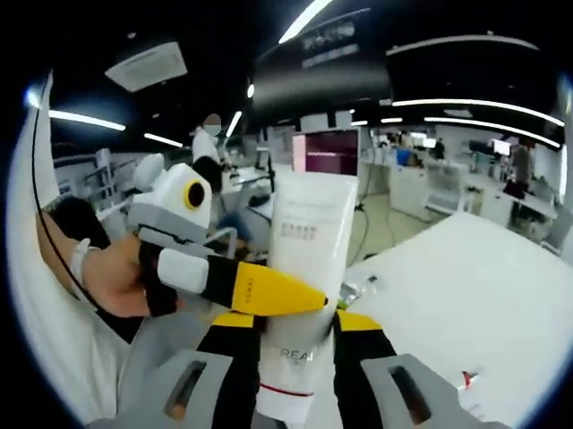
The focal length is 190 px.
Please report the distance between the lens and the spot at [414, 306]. 0.340 metres.
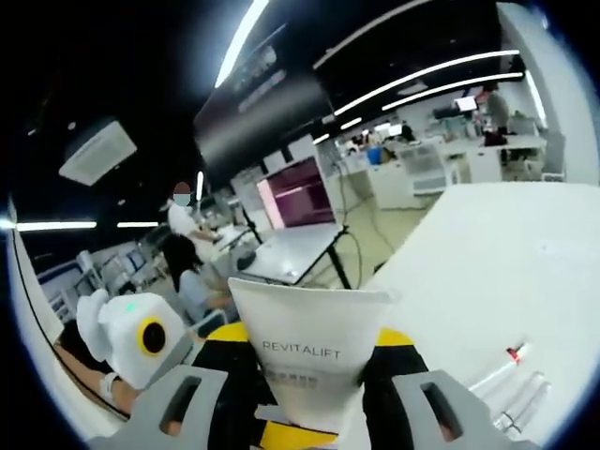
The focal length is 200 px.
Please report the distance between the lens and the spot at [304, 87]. 0.392 metres.
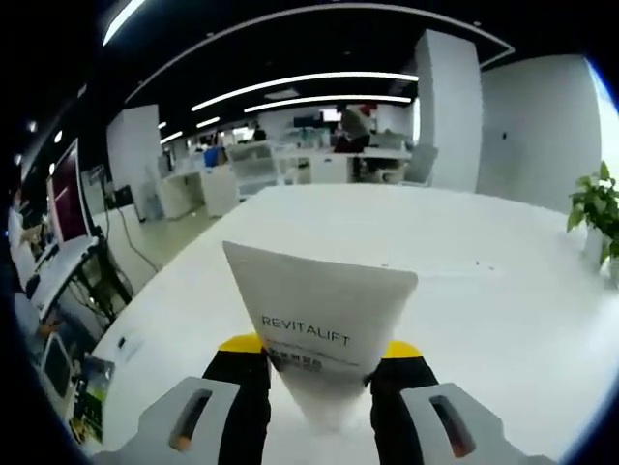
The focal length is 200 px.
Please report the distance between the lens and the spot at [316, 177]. 2.130 metres.
